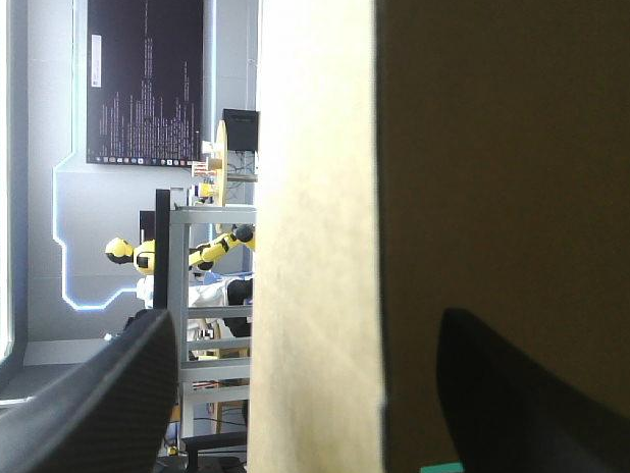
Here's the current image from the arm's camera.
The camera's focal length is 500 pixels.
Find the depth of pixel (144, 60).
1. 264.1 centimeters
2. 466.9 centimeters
2
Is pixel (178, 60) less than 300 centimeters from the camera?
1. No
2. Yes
1
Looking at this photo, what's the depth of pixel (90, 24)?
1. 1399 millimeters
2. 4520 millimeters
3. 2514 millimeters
2
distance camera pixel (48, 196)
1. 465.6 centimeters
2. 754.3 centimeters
1
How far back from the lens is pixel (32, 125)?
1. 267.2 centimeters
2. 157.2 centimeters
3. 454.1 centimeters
3
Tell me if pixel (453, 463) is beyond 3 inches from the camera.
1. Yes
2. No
1
